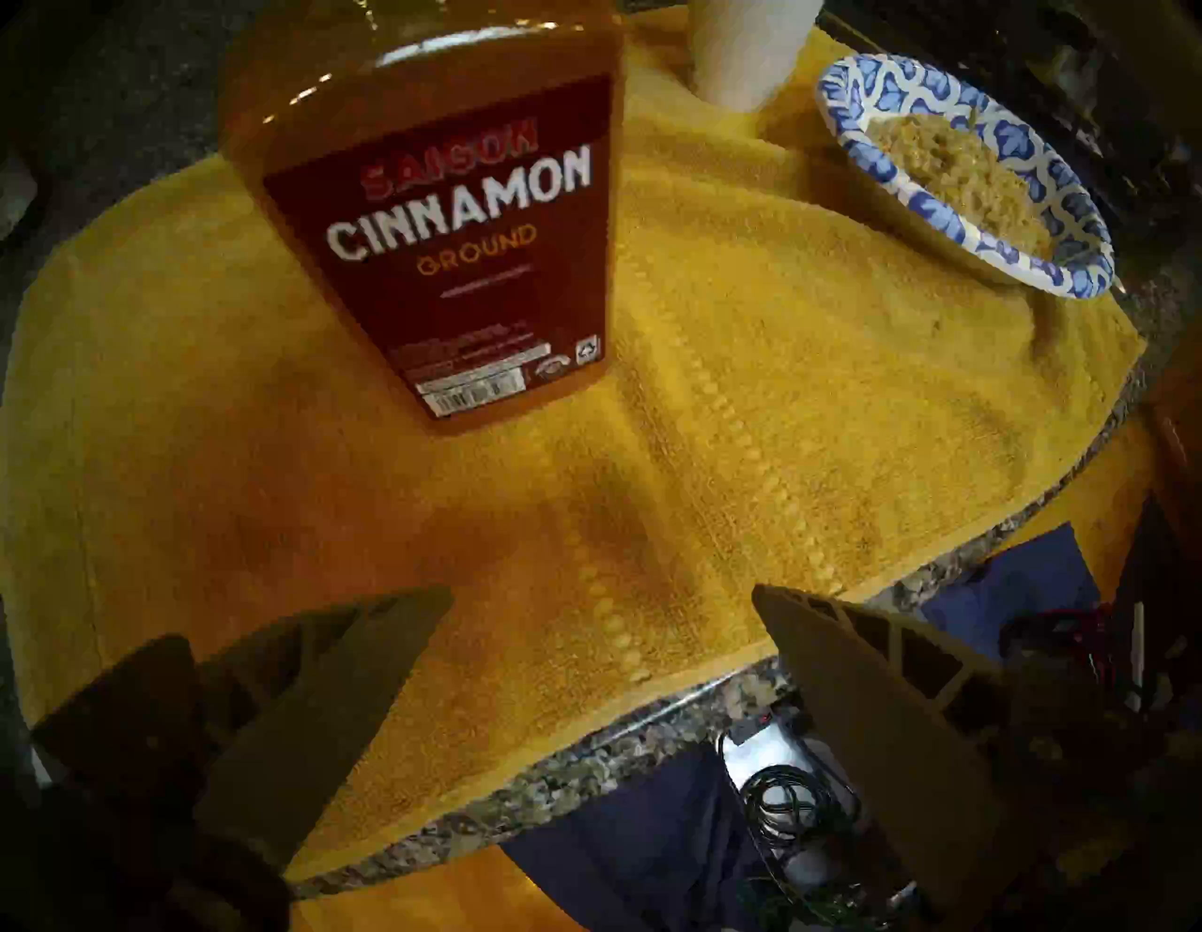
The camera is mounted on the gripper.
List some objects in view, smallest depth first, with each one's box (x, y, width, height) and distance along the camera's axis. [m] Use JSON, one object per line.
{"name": "cinnamon bottle", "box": [221, 0, 401, 431], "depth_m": 0.075}
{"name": "yellow towel", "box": [3, 11, 1139, 867], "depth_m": 0.165}
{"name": "white cup", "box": [689, 0, 133, 112], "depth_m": 0.206}
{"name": "coiled black cable", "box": [740, 746, 121, 116], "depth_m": 0.769}
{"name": "dark blue cloth", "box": [502, 746, 262, 186], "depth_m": 0.801}
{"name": "dark blue cloth", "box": [922, 523, 178, 137], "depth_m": 0.977}

